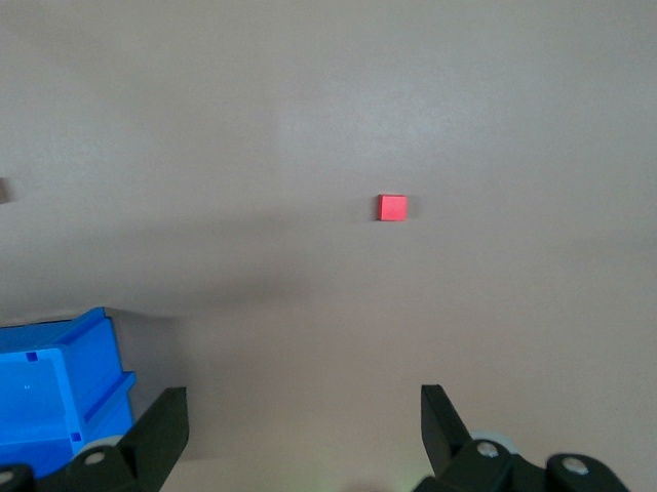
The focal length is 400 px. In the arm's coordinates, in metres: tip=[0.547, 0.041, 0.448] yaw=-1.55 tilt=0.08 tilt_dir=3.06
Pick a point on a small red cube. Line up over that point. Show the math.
Small red cube: pixel (393, 205)
Where the gripper would land: (323, 230)
Error right in the picture ≈ 0.103 m
Error up in the picture ≈ 0.039 m
Picture right, in the arm's axes = (cos(yaw), sin(yaw)) = (cos(-1.55), sin(-1.55)) = (0.021, -1.000)
Picture up, in the arm's axes = (-sin(yaw), cos(yaw)) = (1.000, 0.021)
Move = error right * picture right + error up * picture up = 0.103 * (0.021, -1.000) + 0.039 * (1.000, 0.021) = (0.041, -0.102) m
Target = tip + move = (0.547, 0.041) + (0.041, -0.102) = (0.588, -0.061) m
Length of the move = sqrt(0.041^2 + (-0.102)^2) = 0.110 m
Already lined up (within 0.02 m)? 0.110 >= 0.02, so no
